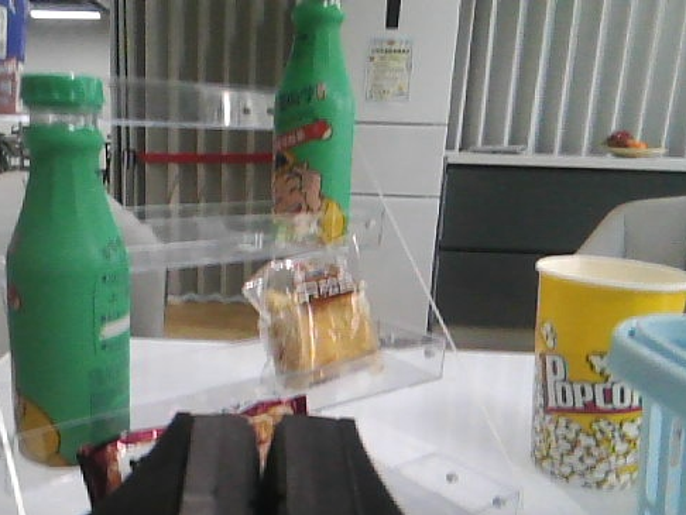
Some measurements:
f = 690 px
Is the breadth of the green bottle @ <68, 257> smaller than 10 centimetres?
Yes
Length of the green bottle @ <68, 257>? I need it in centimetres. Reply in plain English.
Somewhere around 20.4 centimetres.
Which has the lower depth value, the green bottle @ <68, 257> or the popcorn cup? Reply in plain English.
The green bottle is closer to the camera.
